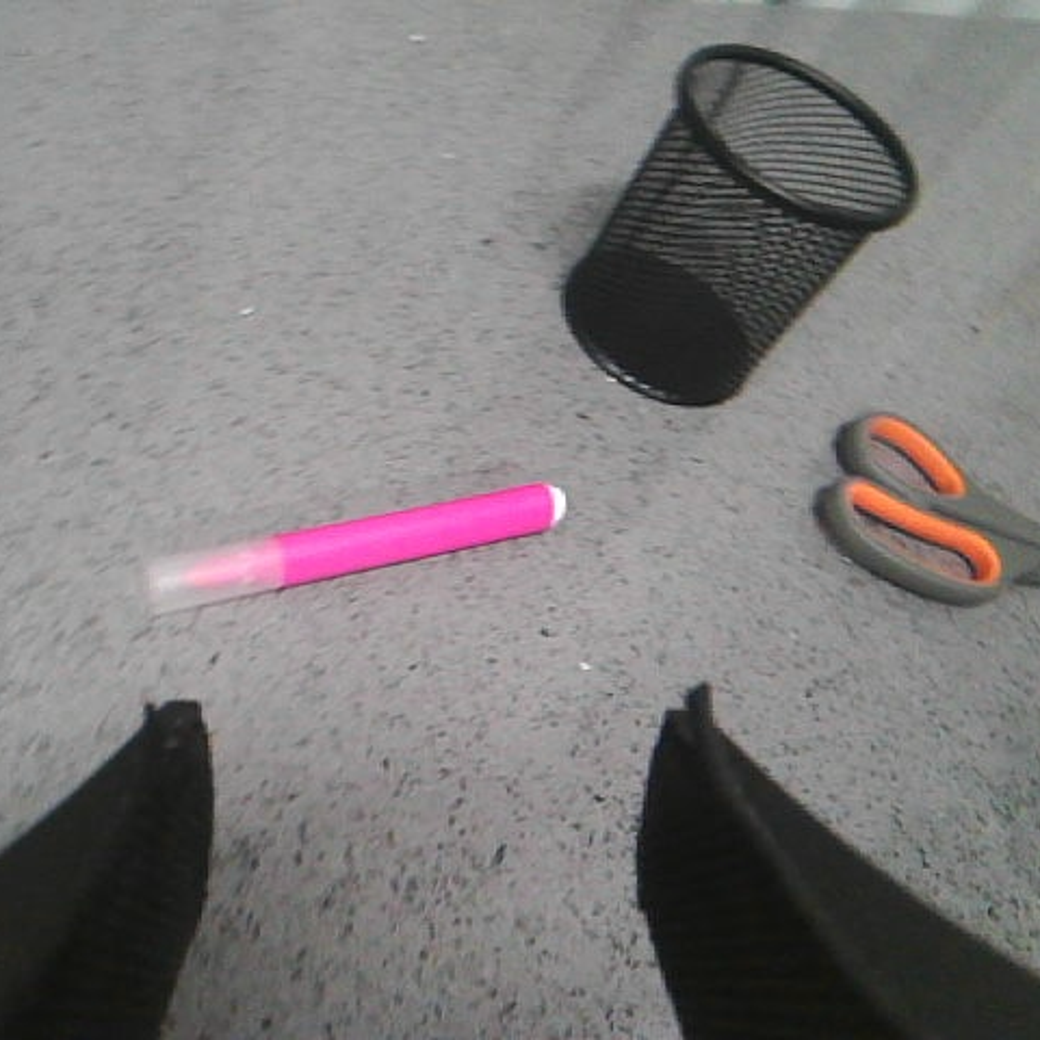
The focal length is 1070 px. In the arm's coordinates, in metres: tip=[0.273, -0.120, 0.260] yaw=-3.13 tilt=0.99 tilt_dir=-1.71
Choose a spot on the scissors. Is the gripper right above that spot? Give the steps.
Scissors: at (906, 514)
Where the gripper would land: (248, 1010)
Error right in the picture: about 0.217 m
Error up in the picture: about 0.174 m
Picture right, in the arm's axes = (cos(yaw), sin(yaw)) = (cos(-3.13), sin(-3.13)) = (-1.000, -0.012)
Picture up, in the arm's axes = (-sin(yaw), cos(yaw)) = (0.012, -1.000)
Move = error right * picture right + error up * picture up = 0.217 * (-1.000, -0.012) + 0.174 * (0.012, -1.000) = (-0.215, -0.177) m
Goal = tip + move = (0.273, -0.120) + (-0.215, -0.177) = (0.058, -0.297) m
Distance to move = sqrt((-0.215)^2 + (-0.177)^2) = 0.278 m
Lined up (within 0.02 m)? 0.278 >= 0.02, so no
